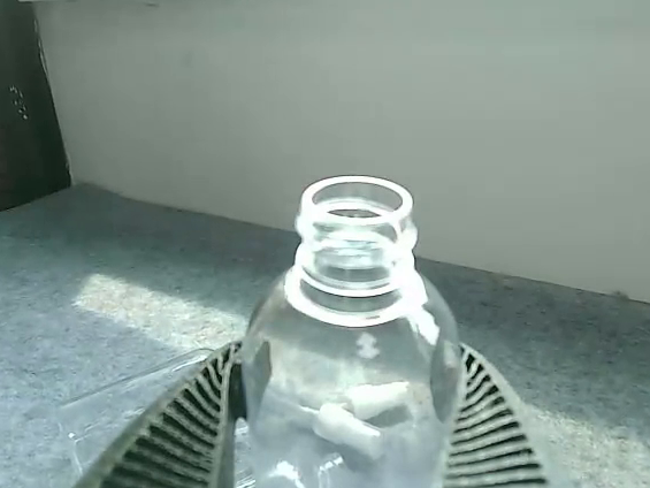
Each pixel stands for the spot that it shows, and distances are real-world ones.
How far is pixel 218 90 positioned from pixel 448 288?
32.3cm

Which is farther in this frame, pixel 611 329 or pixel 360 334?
pixel 611 329

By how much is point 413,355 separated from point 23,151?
713 mm

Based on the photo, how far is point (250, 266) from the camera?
0.508 m

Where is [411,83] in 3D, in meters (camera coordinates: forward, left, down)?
(0.457, -0.076, -0.141)

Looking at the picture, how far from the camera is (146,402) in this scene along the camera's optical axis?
0.333 m

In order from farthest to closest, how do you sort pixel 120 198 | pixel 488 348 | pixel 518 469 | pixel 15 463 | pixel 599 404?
pixel 120 198, pixel 488 348, pixel 599 404, pixel 15 463, pixel 518 469

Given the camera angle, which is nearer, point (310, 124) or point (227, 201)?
point (310, 124)

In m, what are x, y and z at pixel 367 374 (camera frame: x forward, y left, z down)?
(0.103, -0.008, 0.026)

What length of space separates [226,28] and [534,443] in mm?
527

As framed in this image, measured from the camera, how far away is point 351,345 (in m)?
0.104

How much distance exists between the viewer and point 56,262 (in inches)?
20.76

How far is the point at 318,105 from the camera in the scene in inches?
20.12

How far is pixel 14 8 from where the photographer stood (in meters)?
0.630

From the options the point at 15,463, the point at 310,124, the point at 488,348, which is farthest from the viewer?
the point at 310,124

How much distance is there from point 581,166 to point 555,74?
0.075m

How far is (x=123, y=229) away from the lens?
1.979 feet

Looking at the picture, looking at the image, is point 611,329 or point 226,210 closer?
point 611,329

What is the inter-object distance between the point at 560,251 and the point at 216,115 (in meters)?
0.379

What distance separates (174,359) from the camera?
373 millimetres

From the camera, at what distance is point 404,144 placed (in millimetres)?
481

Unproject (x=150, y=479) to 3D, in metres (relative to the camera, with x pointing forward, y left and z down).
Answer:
(0.083, 0.028, 0.038)

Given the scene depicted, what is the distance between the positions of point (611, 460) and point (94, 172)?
68.0 centimetres
